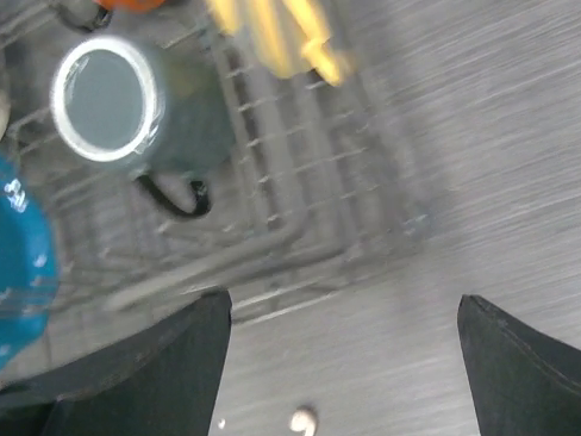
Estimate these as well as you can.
Ignoring left-right and up-down, how far ahead of the fingers along the gripper's axis is the white earbud at pixel (305, 419)? Use a full sentence.
Depth-wise, along the approach, the white earbud at pixel (305, 419) lies in front of the fingers by 4.3 cm.
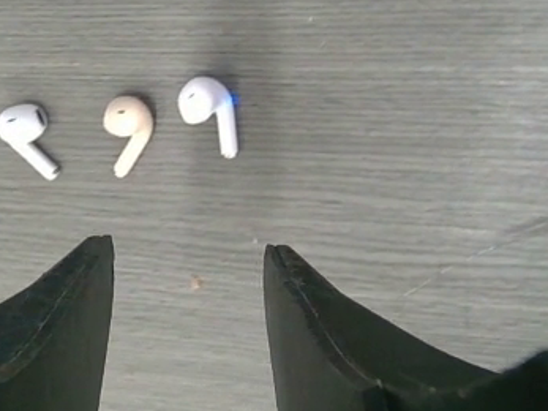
Ignoring left-right and up-down, how far ahead of the fingers along the gripper's axis is the tiny white earbud at pixel (128, 116)? Use a full sentence.
Depth-wise, along the approach, the tiny white earbud at pixel (128, 116) lies in front of the fingers by 7.9 cm.
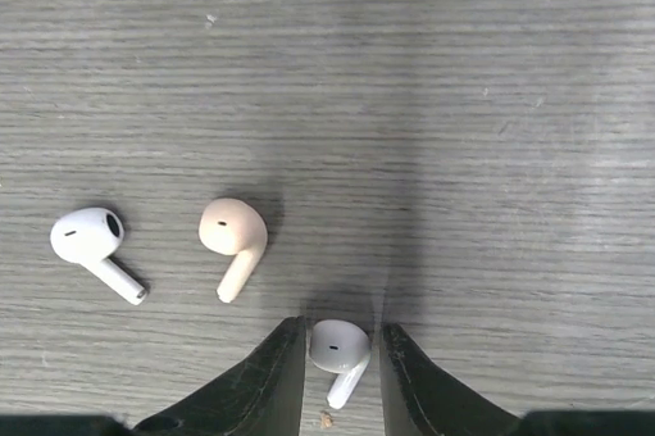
Ignoring left-right and up-down, how far ahead of the fingers along the gripper's axis is the small white plastic earbud at pixel (86, 236)? Use a full sentence.
Depth-wise, along the approach, the small white plastic earbud at pixel (86, 236) lies in front of the fingers by 1.2 cm.
